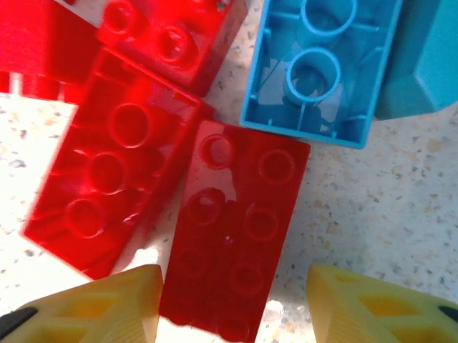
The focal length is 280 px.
lens-to-point (17, 265) distance	11.5 centimeters
camera range to point (125, 255)	9.0 centimeters
the red brick located at (232, 243) z distance from camera	8.0 centimeters
point (160, 225) z-depth	10.4 centimeters
camera depth of point (220, 80)	9.4 centimeters
distance camera to point (238, 36)	9.1 centimeters
